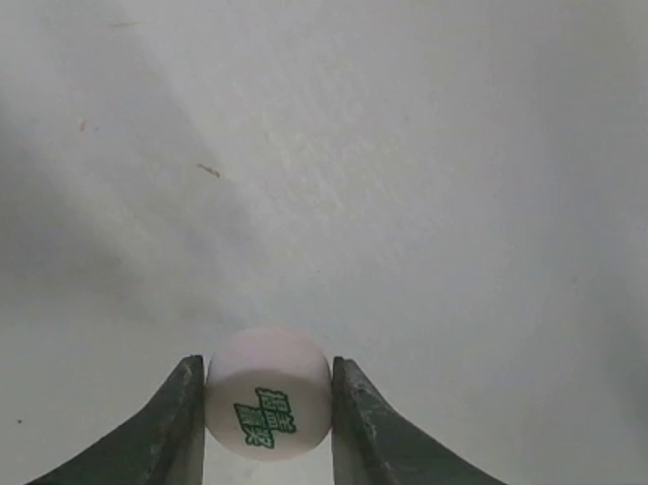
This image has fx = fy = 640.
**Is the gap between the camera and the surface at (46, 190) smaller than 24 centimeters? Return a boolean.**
True

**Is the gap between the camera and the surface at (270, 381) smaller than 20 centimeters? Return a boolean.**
True

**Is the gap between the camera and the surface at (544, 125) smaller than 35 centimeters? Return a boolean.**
True

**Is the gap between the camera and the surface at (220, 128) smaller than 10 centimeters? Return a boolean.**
False

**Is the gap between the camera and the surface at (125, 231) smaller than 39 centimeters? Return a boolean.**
True

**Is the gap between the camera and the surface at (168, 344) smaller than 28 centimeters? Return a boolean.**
True

